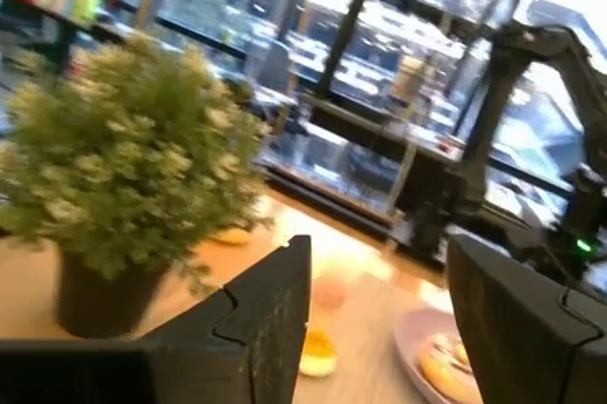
the mini tan donut at (444, 373) left/right of gripper ... right
gripper approach distance the mini tan donut at (444, 373) ... 25.9cm
